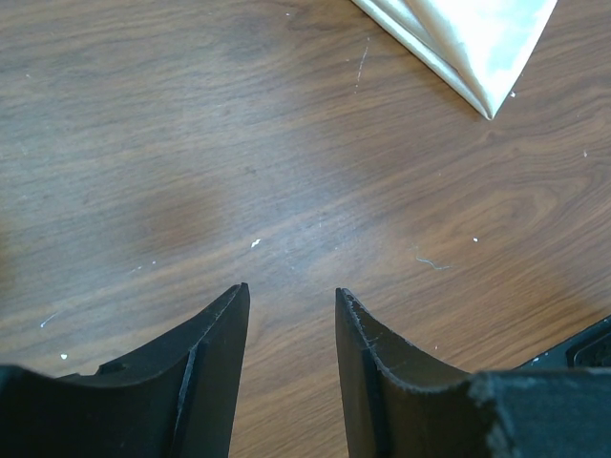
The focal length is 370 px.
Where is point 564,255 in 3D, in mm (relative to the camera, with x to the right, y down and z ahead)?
(280, 26, 407)

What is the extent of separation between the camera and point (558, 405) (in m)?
0.03

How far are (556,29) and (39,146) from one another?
443mm

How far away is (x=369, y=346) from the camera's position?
0.09 m

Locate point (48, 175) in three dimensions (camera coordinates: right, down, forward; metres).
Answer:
(-0.166, -0.036, 0.231)

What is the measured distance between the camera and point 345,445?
0.34m

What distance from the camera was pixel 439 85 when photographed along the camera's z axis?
318 millimetres

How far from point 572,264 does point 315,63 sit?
1.180 ft

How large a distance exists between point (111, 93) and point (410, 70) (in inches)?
8.94

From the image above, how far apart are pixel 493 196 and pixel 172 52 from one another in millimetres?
303

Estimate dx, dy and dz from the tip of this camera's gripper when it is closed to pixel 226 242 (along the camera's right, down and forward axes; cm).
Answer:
(-5.5, -1.6, 12.8)

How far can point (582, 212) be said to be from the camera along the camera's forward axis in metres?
0.41

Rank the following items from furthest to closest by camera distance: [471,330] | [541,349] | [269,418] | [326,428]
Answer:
[541,349], [471,330], [326,428], [269,418]

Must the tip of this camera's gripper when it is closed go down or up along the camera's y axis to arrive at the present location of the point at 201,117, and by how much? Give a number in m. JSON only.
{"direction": "up", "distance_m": 0.104}

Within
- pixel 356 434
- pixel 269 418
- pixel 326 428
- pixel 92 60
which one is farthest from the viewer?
pixel 326 428

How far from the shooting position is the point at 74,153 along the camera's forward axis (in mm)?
234

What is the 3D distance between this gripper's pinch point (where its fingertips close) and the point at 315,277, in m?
0.16

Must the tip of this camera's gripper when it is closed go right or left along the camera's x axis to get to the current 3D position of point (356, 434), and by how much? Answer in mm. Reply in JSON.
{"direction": "right", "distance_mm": 18}

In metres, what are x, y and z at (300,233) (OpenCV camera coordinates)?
(-0.009, 0.001, 0.295)

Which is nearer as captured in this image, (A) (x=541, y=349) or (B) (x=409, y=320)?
(B) (x=409, y=320)

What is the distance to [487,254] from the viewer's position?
367 millimetres

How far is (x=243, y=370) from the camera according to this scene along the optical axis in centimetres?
29.7

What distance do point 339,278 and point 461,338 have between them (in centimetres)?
15.6

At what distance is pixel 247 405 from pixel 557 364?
0.36 meters

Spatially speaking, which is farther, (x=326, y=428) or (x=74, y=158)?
(x=326, y=428)

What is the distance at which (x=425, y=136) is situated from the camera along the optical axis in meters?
0.32

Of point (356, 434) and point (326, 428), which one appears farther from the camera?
point (326, 428)
